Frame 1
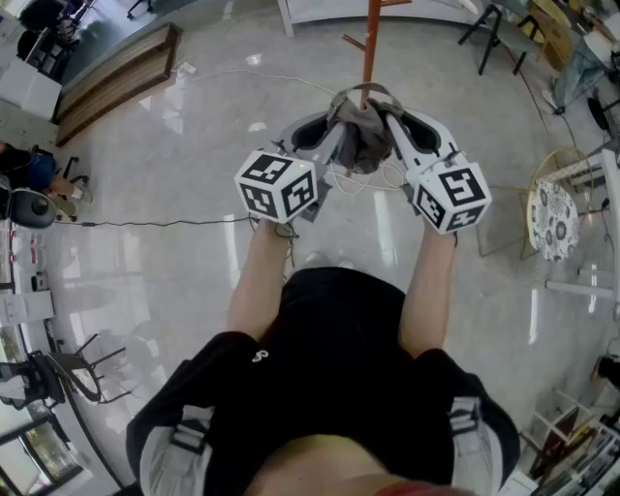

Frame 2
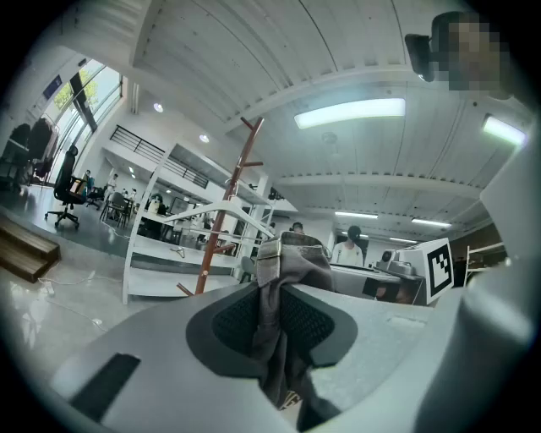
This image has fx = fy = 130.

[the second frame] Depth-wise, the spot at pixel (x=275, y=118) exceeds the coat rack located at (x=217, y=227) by 123 cm.
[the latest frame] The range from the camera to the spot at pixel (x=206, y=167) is 159 cm.
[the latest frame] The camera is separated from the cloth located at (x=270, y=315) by 9 cm.
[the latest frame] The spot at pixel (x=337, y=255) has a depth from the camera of 193 cm.
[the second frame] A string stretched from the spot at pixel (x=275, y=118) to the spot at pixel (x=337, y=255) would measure 244 cm.
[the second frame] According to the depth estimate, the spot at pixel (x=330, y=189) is 312 cm from the camera.
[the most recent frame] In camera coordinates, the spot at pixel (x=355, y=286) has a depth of 12 cm.
